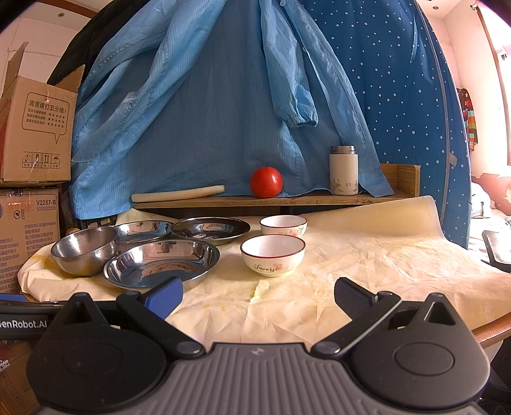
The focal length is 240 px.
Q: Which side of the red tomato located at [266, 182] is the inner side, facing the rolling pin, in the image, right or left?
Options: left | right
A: left
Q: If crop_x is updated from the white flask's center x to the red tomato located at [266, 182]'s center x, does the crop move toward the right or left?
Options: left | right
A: left
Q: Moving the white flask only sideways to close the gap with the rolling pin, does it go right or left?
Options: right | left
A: left
